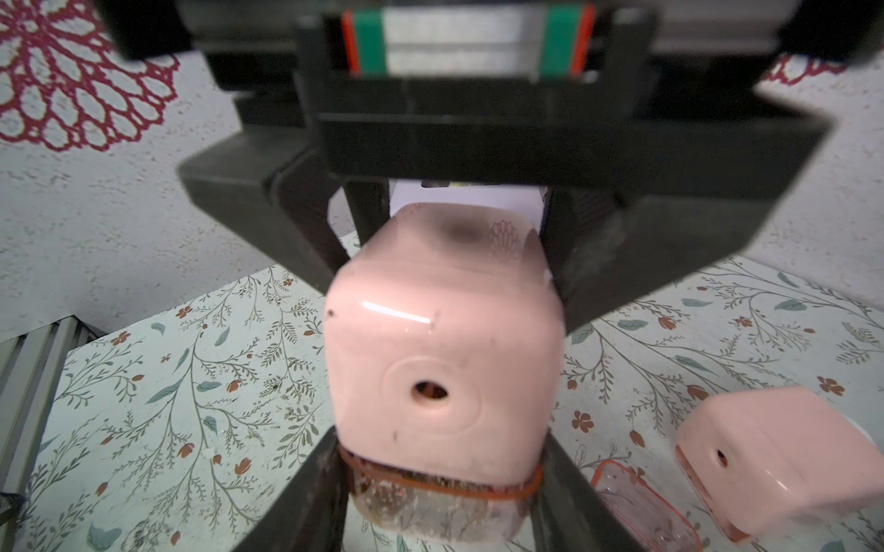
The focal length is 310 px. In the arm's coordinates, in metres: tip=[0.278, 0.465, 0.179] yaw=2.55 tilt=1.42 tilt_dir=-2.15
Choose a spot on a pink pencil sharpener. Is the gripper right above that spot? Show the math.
Pink pencil sharpener: pixel (778, 461)
Where the gripper would land: (440, 447)
Gap right in the image ≈ 0.162 m
Gap up in the image ≈ 0.027 m (measured in the arm's xy plane; from this camera angle, the point appears below the landing spot)
Image right, in the arm's axes = (cos(yaw), sin(yaw)) = (cos(2.55), sin(2.55)) = (-0.830, 0.558)
Image up, in the arm's axes = (-sin(yaw), cos(yaw)) = (-0.558, -0.830)
Move = gap right × image right + gap up × image up = 0.162 × (-0.830, 0.558) + 0.027 × (-0.558, -0.830) = (-0.150, 0.068) m
Goal = tip + move = (0.278, 0.465) + (-0.150, 0.068) = (0.128, 0.533) m
Distance to move = √((-0.150)² + 0.068²) = 0.165 m
Lined up (within 0.02 m)? 0.165 ≥ 0.02, so no
